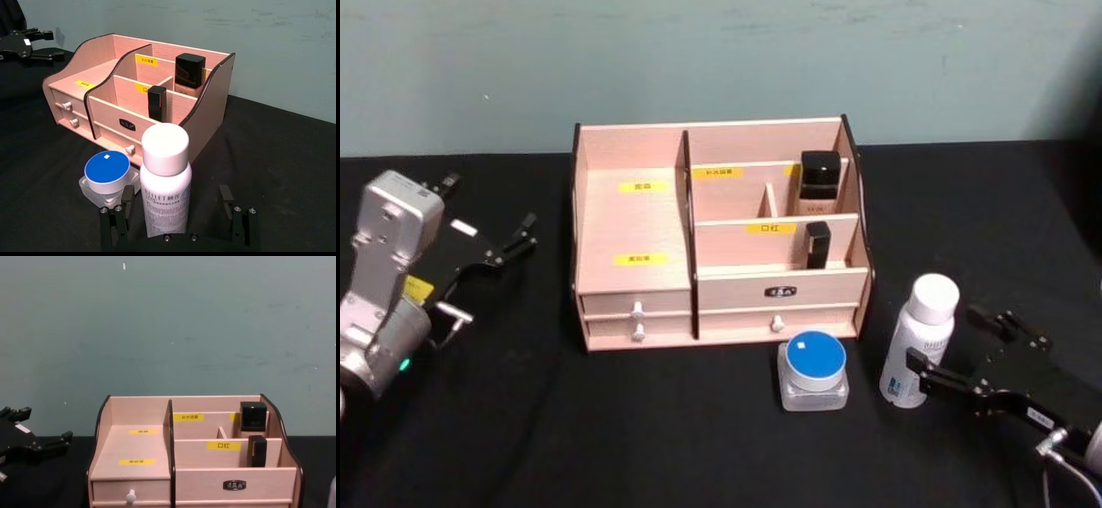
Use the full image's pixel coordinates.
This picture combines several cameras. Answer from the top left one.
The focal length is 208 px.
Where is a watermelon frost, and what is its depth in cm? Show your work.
Position in the image: (107, 175)
Edges: (85, 178), (129, 167)
Apparent span = sqrt((129 - 85)^2 + (178 - 167)^2) = 45 px
Actual span: about 5.0 cm
Depth = focal length * actual span / apparent span = 208 * 5.0 / 45 = 23.1 cm
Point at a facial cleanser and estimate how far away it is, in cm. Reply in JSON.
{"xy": [165, 184], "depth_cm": 15.5}
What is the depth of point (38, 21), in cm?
83.9
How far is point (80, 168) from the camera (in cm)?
31.5
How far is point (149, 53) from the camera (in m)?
0.406
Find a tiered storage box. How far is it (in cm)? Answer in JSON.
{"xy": [208, 111], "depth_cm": 30.5}
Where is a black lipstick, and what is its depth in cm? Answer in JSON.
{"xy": [157, 102], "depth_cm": 26.3}
